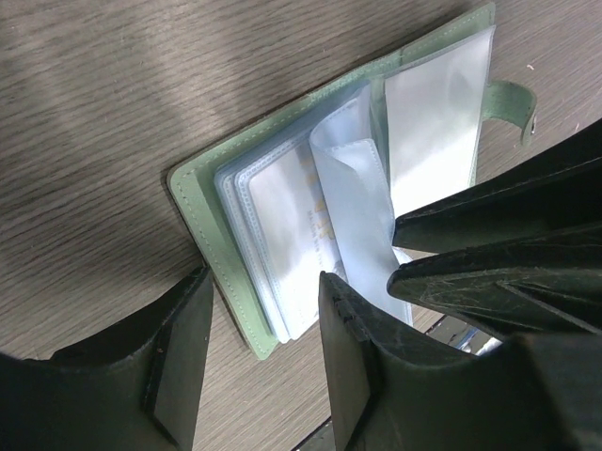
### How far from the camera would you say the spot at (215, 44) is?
11.6 centimeters

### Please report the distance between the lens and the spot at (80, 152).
10.4 centimeters

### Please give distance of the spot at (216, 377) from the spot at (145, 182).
10.4 centimeters

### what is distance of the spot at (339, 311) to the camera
10.1 centimeters

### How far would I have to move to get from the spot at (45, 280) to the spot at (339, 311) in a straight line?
8.4 centimeters

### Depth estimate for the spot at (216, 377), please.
18.2 centimeters

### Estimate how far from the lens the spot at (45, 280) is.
11.2 centimeters

